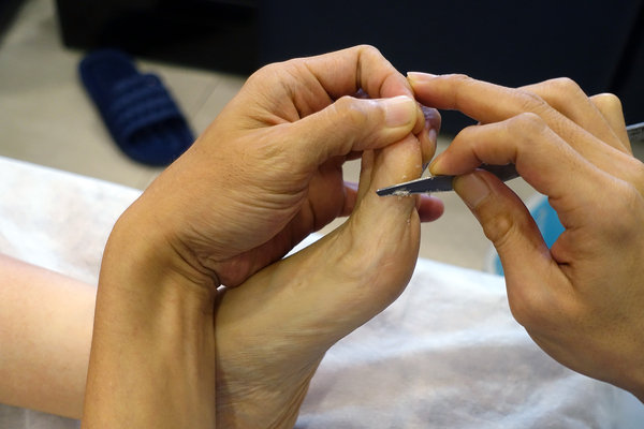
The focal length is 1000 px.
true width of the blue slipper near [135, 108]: 10cm.
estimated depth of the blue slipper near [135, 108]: 146cm.
